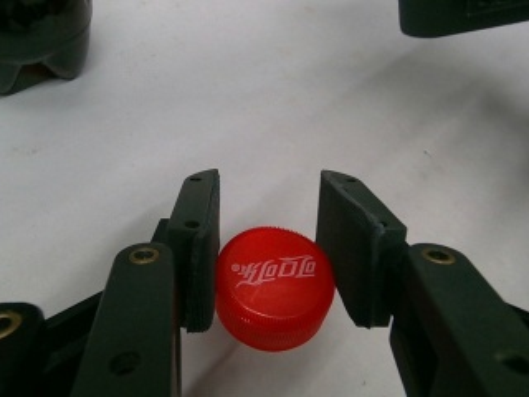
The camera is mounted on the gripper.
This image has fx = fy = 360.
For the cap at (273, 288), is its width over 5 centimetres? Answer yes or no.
no
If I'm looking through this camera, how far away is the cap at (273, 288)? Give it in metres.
0.085 metres
